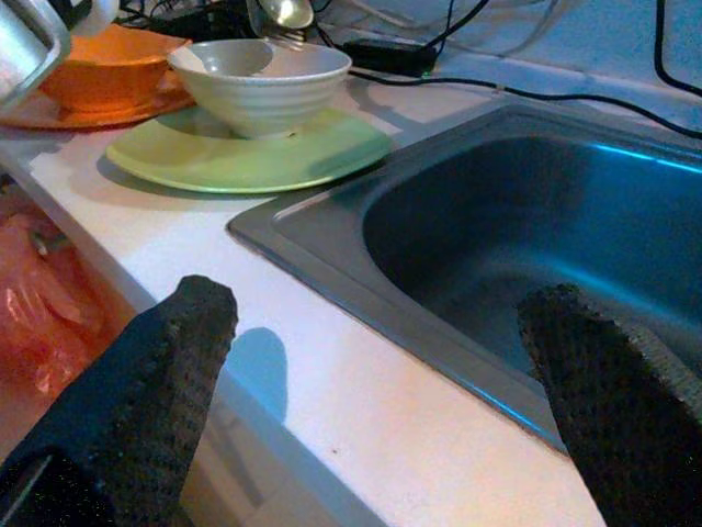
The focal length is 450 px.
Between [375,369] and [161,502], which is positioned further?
[375,369]

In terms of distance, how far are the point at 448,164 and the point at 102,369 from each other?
382mm

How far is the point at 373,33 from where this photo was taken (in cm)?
68.9

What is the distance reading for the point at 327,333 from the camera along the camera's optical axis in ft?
0.698

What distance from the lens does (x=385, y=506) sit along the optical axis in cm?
14.9

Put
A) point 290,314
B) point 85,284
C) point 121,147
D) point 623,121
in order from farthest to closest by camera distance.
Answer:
point 623,121, point 85,284, point 121,147, point 290,314

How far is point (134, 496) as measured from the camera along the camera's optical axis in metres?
0.060

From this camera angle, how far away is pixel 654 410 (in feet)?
0.208

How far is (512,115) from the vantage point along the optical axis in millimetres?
497

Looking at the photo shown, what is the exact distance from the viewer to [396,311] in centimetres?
22.7

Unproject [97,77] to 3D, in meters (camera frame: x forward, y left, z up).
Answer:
(0.407, 0.234, 0.167)

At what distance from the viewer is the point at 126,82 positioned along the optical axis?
0.426 metres

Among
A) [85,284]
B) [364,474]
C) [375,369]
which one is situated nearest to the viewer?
[364,474]

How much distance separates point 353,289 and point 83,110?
14.55 inches

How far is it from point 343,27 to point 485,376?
2.267ft

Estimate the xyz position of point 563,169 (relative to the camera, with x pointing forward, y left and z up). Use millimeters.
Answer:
(470, -230, 94)

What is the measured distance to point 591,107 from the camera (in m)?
0.519

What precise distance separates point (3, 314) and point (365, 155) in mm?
348

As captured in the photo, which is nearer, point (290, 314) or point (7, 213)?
point (290, 314)

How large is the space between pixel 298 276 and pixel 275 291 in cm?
1.7

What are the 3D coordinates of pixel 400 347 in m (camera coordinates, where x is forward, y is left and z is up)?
(0.206, -0.024, -0.042)

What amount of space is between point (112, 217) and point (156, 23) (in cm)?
37.8

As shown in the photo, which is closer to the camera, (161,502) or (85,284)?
(161,502)
